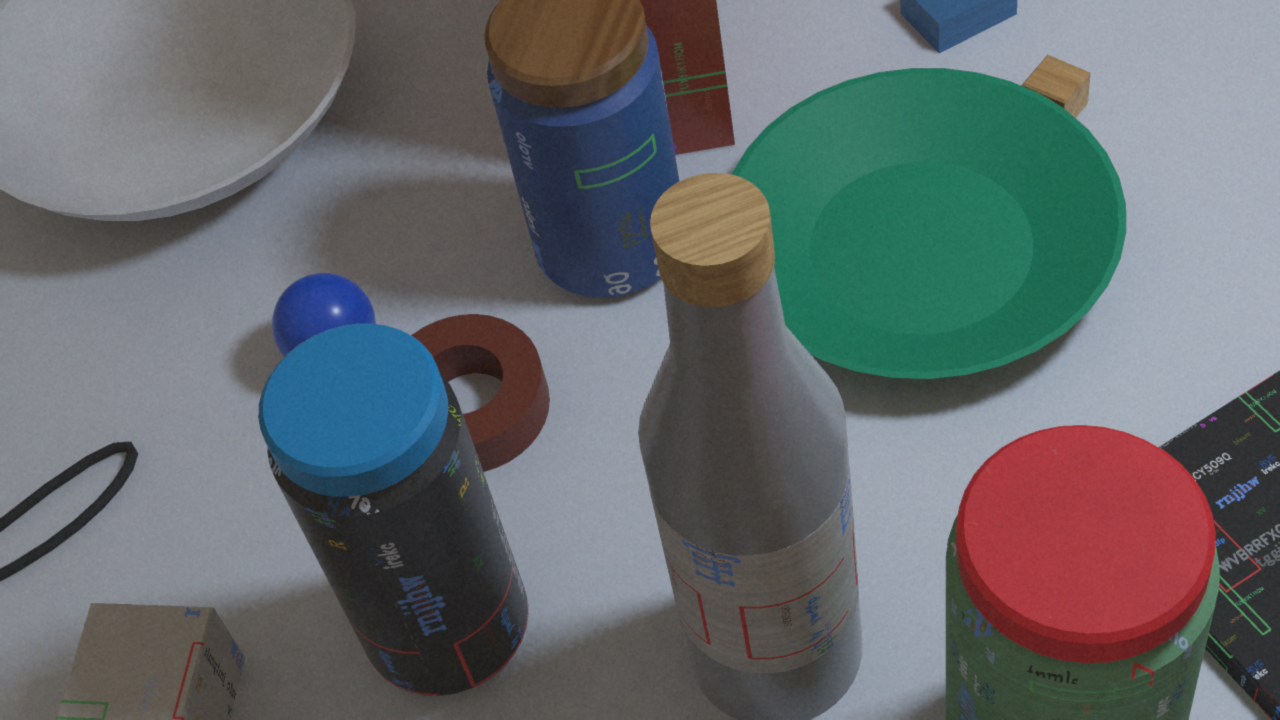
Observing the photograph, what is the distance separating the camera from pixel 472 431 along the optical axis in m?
0.719

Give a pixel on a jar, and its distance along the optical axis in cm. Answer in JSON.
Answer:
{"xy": [395, 506], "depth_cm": 57.6}

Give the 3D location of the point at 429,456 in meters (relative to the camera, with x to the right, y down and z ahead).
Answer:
(-0.063, 0.029, 0.579)

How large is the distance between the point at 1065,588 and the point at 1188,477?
1.92 inches

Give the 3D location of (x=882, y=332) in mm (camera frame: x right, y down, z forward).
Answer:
(92, -10, 739)

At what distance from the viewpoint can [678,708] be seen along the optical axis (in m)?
0.664

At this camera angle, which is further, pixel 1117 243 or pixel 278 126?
pixel 278 126

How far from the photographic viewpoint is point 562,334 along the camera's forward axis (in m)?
0.764

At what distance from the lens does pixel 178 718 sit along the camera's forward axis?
0.642m

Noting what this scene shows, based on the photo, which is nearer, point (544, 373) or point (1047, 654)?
point (1047, 654)

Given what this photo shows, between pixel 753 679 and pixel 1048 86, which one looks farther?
pixel 1048 86

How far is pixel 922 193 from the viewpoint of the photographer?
777mm

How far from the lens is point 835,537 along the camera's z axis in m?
0.579

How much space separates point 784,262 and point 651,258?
0.052 m

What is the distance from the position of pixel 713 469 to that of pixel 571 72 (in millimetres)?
192

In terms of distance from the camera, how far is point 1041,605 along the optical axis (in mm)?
514

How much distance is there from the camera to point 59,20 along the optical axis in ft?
2.861

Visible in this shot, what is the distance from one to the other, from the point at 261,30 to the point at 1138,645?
1.709ft
